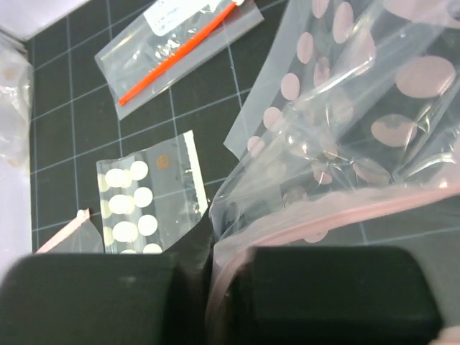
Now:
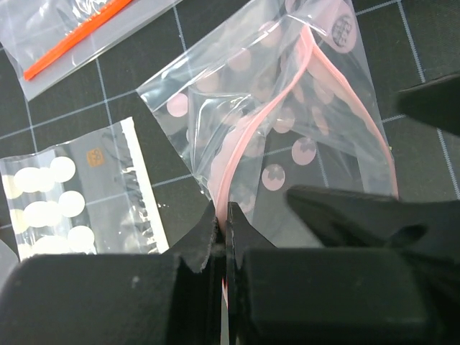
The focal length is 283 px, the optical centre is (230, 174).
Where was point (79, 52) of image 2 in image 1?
[157, 84]
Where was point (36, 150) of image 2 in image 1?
[121, 156]
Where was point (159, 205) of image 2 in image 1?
[208, 200]
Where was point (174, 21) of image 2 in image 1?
[228, 57]
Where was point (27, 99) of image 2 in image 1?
[119, 119]
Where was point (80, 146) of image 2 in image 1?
[152, 153]
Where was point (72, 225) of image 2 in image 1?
[142, 214]
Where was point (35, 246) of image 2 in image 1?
[114, 229]
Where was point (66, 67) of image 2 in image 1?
[147, 94]
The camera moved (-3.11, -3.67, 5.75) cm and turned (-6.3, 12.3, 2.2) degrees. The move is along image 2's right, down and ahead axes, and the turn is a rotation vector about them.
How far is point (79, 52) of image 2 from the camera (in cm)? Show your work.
In image 1: (157, 84)
Lens distortion: small
Without the rotation = (157, 84) rotated by (6.3, -12.3, -2.2) degrees = (77, 43)
Parallax in y = 43 - 52 = -9 px, too small to triangulate
Depth by eye: about 32.2 cm
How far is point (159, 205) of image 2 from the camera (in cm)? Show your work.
In image 1: (208, 200)
Lens distortion: small
Without the rotation = (208, 200) rotated by (6.3, -12.3, -2.2) degrees = (146, 171)
Parallax in y = 171 - 205 = -34 px
Pixels from centre = 171 - 174 = -3 px
Depth = (focal length * move down - pixels from centre * move ahead) / parallax = (283 * (-3.67) - (-3) * 5.75) / (-34) = (-1038.61 - (-17.25)) / (-34) = -1021.36 / (-34) = 30.0 cm
